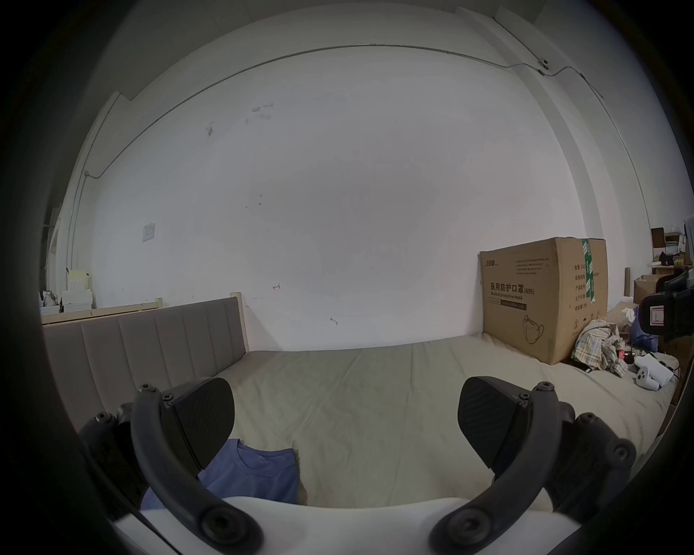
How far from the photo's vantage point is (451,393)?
1.805ft

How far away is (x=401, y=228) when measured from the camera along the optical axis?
114.1 cm

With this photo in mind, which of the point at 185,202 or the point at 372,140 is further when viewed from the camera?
the point at 185,202

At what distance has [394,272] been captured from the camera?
1.15 m

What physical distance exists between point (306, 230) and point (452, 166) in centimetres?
103.6

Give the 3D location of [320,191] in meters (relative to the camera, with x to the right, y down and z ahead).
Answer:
(-0.169, -0.529, 1.175)

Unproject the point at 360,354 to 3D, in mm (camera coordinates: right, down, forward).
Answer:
(68, 402, 1034)

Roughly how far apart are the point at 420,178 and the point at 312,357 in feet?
4.04

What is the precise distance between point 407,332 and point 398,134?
129.1 cm

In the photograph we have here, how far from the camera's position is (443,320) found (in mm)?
1125

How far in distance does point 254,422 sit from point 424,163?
1546 millimetres

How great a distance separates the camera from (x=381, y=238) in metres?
1.15

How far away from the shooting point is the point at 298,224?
3.889 feet

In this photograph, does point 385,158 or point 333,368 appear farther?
point 385,158

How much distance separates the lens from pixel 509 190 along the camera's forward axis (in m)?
1.06

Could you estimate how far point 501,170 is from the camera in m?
1.06

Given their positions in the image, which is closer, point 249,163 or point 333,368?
point 333,368

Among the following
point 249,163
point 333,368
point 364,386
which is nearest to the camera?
point 364,386

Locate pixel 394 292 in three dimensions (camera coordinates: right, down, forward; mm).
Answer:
(267, 84, 1146)

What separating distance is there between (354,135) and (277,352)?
1488mm

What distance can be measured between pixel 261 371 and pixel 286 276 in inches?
22.23

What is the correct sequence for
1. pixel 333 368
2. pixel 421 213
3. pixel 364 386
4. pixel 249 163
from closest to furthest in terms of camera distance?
1. pixel 364 386
2. pixel 333 368
3. pixel 421 213
4. pixel 249 163

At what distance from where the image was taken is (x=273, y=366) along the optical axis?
928 mm
